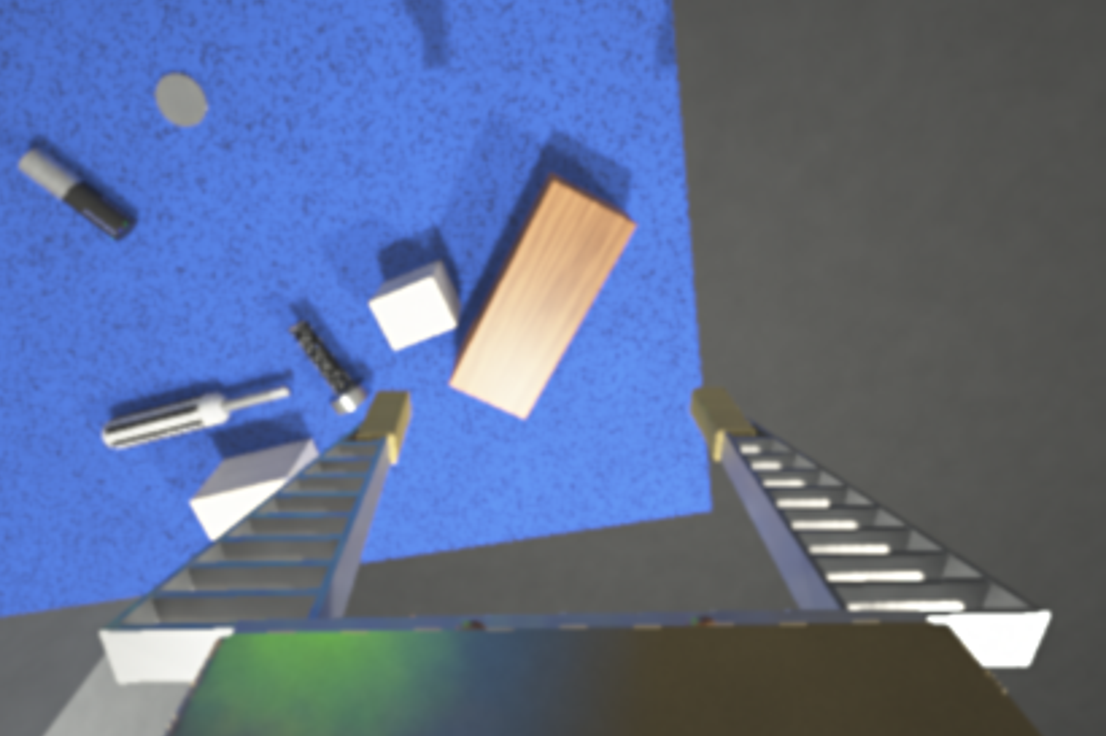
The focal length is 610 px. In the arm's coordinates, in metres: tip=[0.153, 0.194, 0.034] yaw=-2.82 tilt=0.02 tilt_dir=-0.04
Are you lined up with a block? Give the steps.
Block: at (540, 295)
Spot straight below the gripper: (540, 285)
Offset right in the image ≈ 0.001 m
Offset up in the image ≈ -0.004 m
Image right, in the arm's axes = (cos(yaw), sin(yaw)) = (cos(-2.82), sin(-2.82)) = (-0.949, -0.316)
Image up, in the arm's axes = (-sin(yaw), cos(yaw)) = (0.316, -0.949)
Move = offset right × image right + offset up × image up = 0.001 × (-0.949, -0.316) + (-0.004) × (0.316, -0.949) = (-0.002, 0.003) m
Target = tip + move = (0.153, 0.194) + (-0.002, 0.003) = (0.151, 0.197) m
Distance to move = √((-0.002)² + 0.003²) = 0.004 m
Lined up (within 0.02 m)? 0.004 < 0.02, so yes
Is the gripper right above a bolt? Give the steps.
Bolt: at (333, 368)
Spot straight below the gripper: (540, 285)
Offset right in the image ≈ -0.109 m
Offset up in the image ≈ -0.050 m
Image right, in the arm's axes = (cos(yaw), sin(yaw)) = (cos(-2.82), sin(-2.82)) = (-0.949, -0.316)
Image up, in the arm's axes = (-sin(yaw), cos(yaw)) = (0.316, -0.949)
Move = offset right × image right + offset up × image up = -0.109 × (-0.949, -0.316) + (-0.050) × (0.316, -0.949) = (0.088, 0.082) m
Target = tip + move = (0.153, 0.194) + (0.088, 0.082) = (0.241, 0.276) m
Distance to move = √(0.088² + 0.082²) = 0.120 m
Lined up (within 0.02 m)? 0.120 ≥ 0.02, so no
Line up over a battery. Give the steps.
Battery: at (76, 192)
Spot straight below the gripper: (540, 285)
Offset right in the image ≈ -0.218 m
Offset up in the image ≈ 0.041 m
Image right, in the arm's axes = (cos(yaw), sin(yaw)) = (cos(-2.82), sin(-2.82)) = (-0.949, -0.316)
Image up, in the arm's axes = (-sin(yaw), cos(yaw)) = (0.316, -0.949)
Move = offset right × image right + offset up × image up = -0.218 × (-0.949, -0.316) + 0.041 × (0.316, -0.949) = (0.220, 0.030) m
Target = tip + move = (0.153, 0.194) + (0.220, 0.030) = (0.373, 0.224) m
Distance to move = √(0.220² + 0.030²) = 0.222 m
Lined up before the move (within 0.02 m)? 0.222 ≥ 0.02, so no
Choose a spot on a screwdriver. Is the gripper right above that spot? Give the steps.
Screwdriver: at (182, 416)
Spot straight below the gripper: (540, 285)
Offset right in the image ≈ -0.194 m
Offset up in the image ≈ -0.078 m
Image right, in the arm's axes = (cos(yaw), sin(yaw)) = (cos(-2.82), sin(-2.82)) = (-0.949, -0.316)
Image up, in the arm's axes = (-sin(yaw), cos(yaw)) = (0.316, -0.949)
Move = offset right × image right + offset up × image up = -0.194 × (-0.949, -0.316) + (-0.078) × (0.316, -0.949) = (0.159, 0.135) m
Target = tip + move = (0.153, 0.194) + (0.159, 0.135) = (0.312, 0.329) m
Distance to move = √(0.159² + 0.135²) = 0.209 m
Lined up (within 0.02 m)? 0.209 ≥ 0.02, so no
